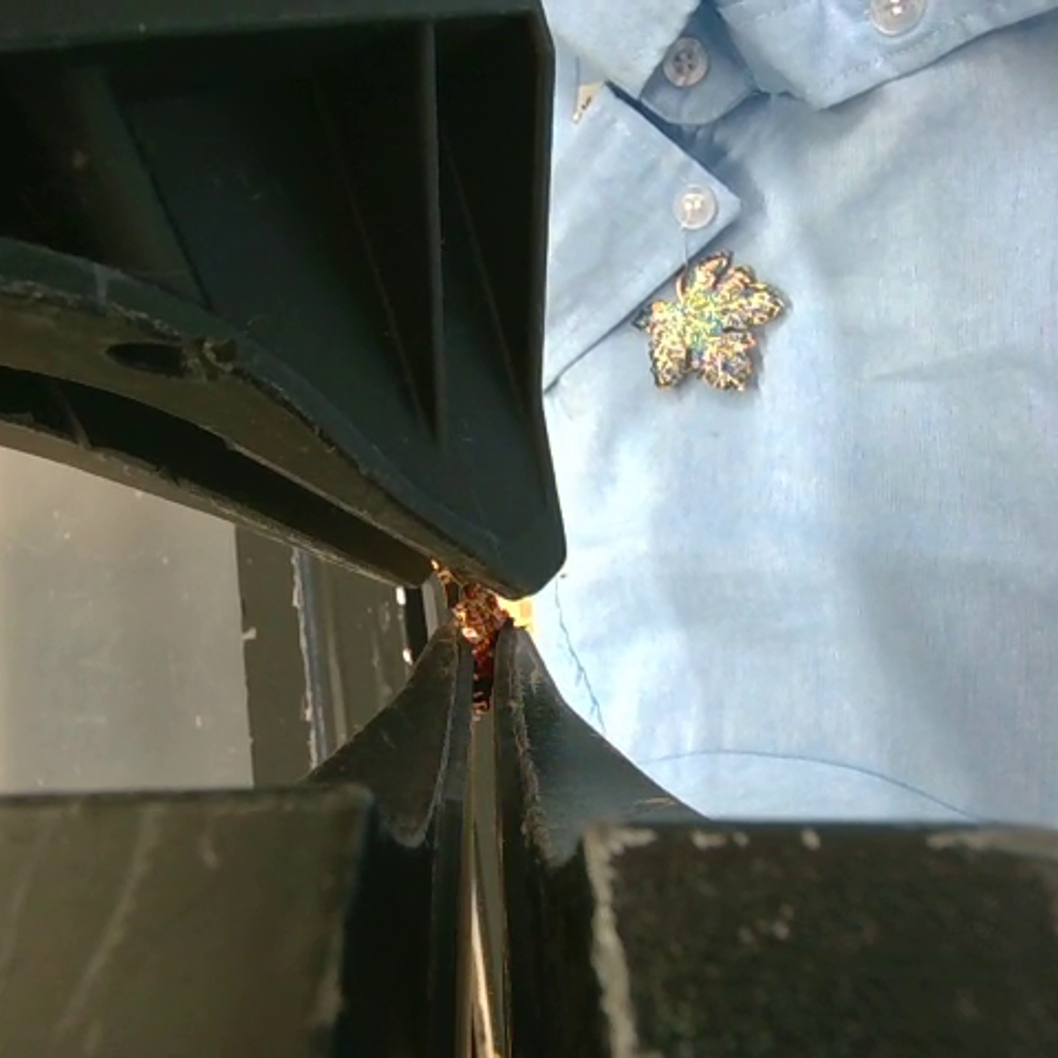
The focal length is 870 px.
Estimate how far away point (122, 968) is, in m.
0.03
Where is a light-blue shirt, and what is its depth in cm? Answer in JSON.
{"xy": [869, 585], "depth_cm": 21.4}
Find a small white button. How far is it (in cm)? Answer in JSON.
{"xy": [688, 60], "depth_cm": 21.9}
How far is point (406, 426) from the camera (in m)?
0.10
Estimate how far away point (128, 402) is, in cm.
10.5
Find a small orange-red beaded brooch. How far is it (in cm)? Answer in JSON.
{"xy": [699, 331], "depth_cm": 24.7}
